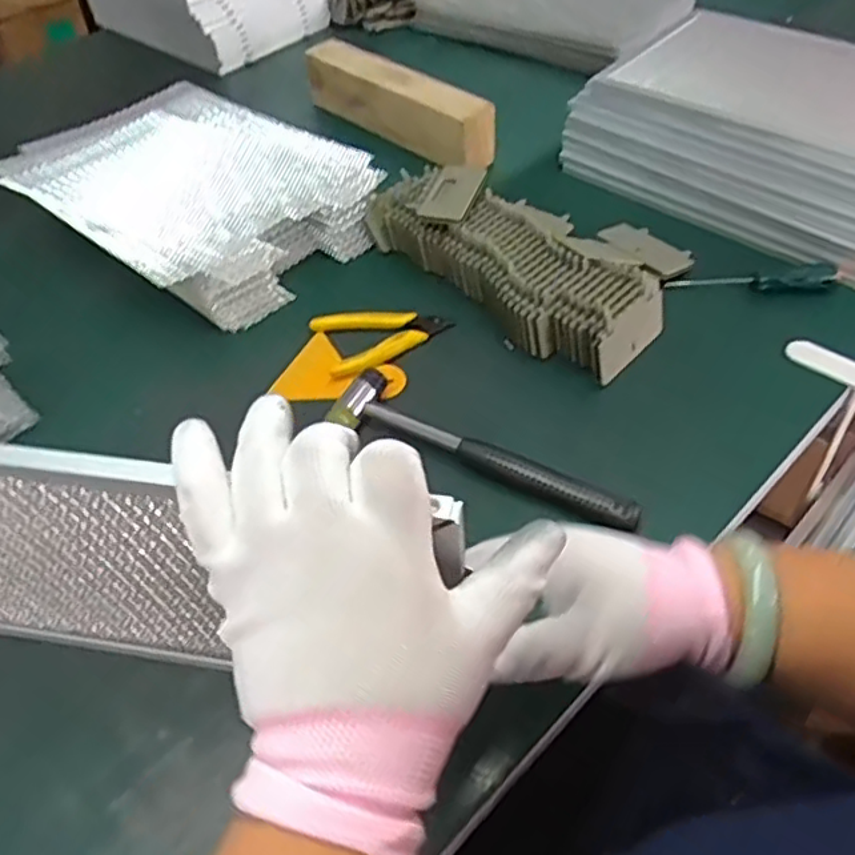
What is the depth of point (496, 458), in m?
0.529
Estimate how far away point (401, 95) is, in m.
0.840
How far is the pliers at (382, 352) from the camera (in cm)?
63.4
